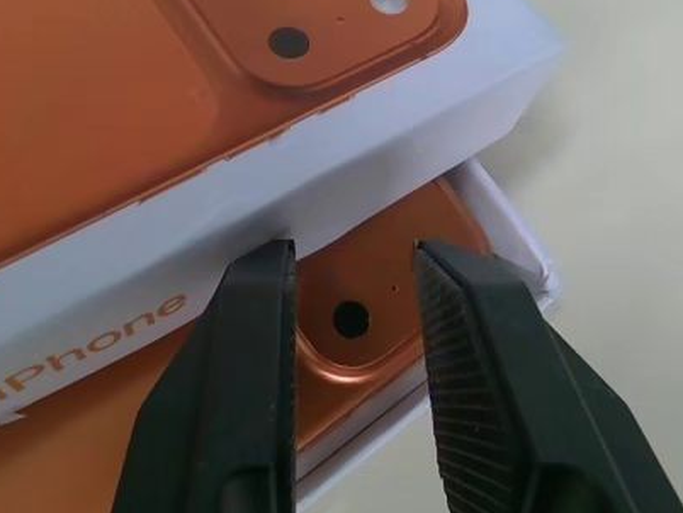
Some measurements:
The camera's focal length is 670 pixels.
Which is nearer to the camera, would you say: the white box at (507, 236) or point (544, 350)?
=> Point (544, 350).
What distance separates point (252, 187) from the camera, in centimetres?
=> 9.2 cm.
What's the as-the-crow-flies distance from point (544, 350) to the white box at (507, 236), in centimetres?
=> 6.6 cm.
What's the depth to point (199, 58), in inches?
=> 4.0 in.
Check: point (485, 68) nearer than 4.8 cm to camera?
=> Nope.
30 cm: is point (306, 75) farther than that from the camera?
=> Nope.
